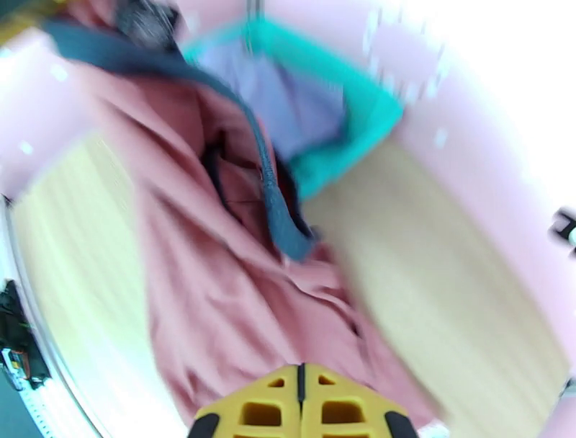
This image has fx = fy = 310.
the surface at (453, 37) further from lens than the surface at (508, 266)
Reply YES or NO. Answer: NO
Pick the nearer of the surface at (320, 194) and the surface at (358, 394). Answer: The surface at (358, 394)
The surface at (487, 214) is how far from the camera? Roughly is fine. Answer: 47 cm
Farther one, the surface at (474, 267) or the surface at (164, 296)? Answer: The surface at (474, 267)
